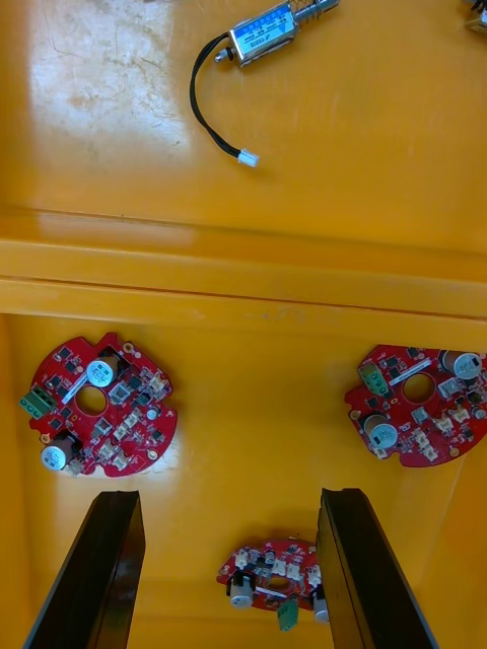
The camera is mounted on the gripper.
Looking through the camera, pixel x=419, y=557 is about 299 millimetres away.
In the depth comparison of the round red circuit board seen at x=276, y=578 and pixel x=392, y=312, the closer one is pixel x=392, y=312.
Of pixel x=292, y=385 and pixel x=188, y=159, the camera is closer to pixel x=188, y=159.
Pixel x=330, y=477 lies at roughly 273 millimetres from the camera.
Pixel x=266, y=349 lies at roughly 242 millimetres from the camera.
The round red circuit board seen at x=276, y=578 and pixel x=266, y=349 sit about 182 millimetres from each other.
